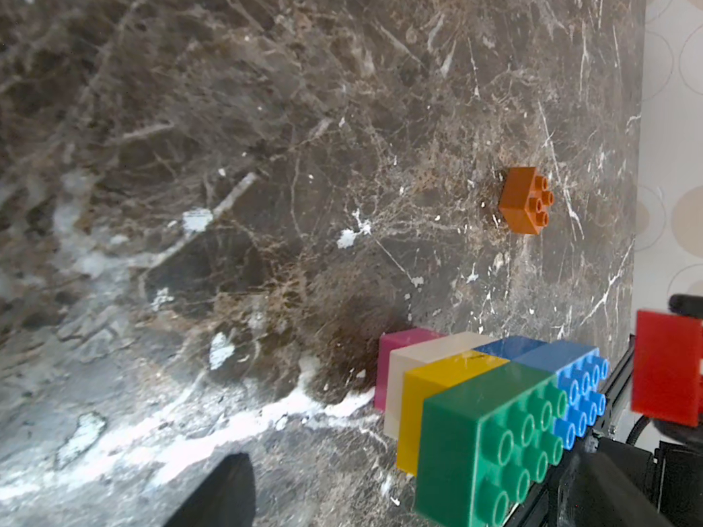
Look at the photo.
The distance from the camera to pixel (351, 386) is 8 inches.
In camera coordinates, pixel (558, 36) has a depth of 13 inches.
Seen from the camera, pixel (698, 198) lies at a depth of 24 inches.
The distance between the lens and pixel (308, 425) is 7 inches.
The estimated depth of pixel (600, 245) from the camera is 19 inches.
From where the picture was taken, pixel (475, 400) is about 5 inches away.
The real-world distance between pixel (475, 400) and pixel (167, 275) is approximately 4 inches.
